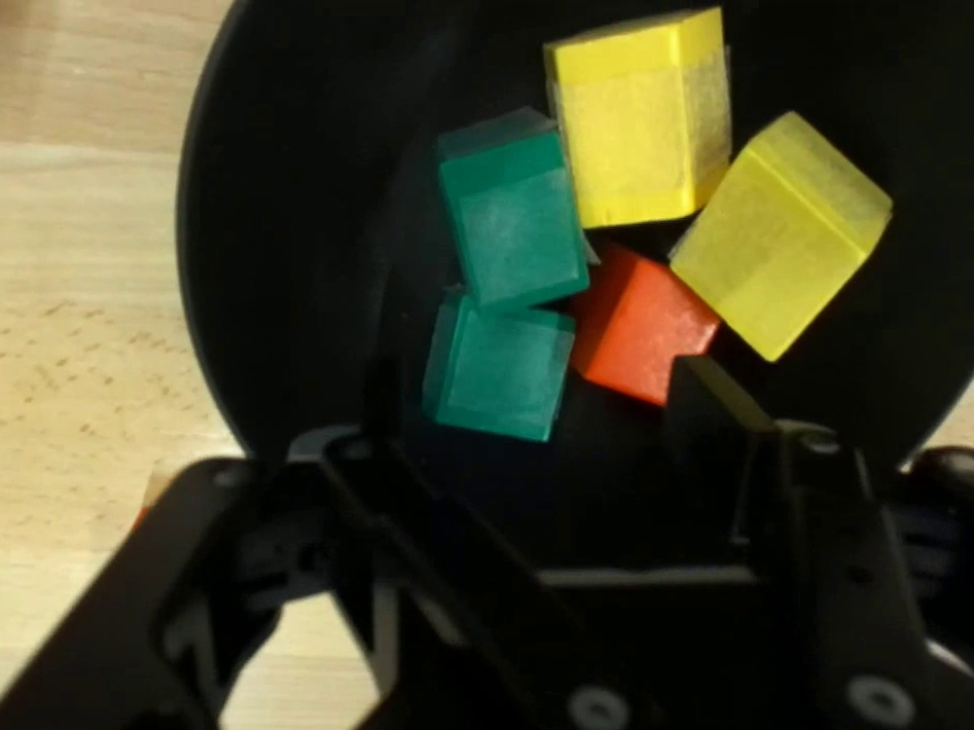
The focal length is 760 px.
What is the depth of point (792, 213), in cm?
16.7
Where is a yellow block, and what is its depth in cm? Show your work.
Pixel: (780, 240)
Opposite edges: (722, 183), (840, 288)
Span in pixels = √((840 − 722)² + (288 − 183)²) = 158 px
Actual span ≈ 3.5 cm
Depth = focal length × actual span / span in pixels = 760 × 3.5 / 158 = 16.8 cm
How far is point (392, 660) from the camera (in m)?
0.10
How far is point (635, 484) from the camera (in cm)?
20.2
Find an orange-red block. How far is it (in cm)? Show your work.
Pixel: (648, 325)
Opposite edges: (606, 386), (671, 272)
Span in pixels = √((671 − 606)² + (386 − 272)²) = 131 px
Actual span ≈ 3.3 cm
Depth = focal length × actual span / span in pixels = 760 × 3.3 / 131 = 19.1 cm
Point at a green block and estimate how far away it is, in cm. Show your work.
Pixel: (497, 366)
Opposite edges: (430, 354), (564, 381)
Span in pixels = √((564 − 430)² + (381 − 354)²) = 137 px
Actual span ≈ 3.5 cm
Depth = focal length × actual span / span in pixels = 760 × 3.5 / 137 = 19.4 cm
